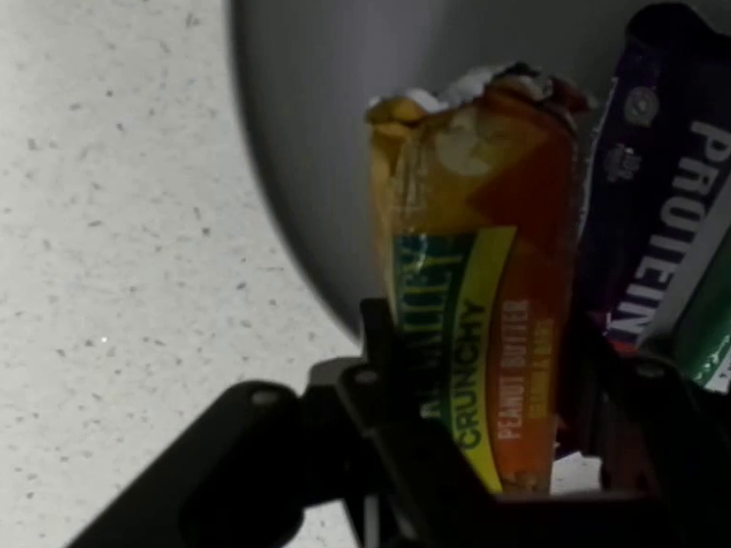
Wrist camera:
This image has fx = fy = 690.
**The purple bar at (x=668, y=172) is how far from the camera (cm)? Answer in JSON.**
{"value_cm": 17.3}

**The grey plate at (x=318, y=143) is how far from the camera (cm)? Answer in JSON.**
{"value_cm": 18.3}

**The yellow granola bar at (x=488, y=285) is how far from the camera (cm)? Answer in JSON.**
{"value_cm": 13.9}

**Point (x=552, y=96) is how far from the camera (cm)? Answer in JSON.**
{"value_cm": 13.4}

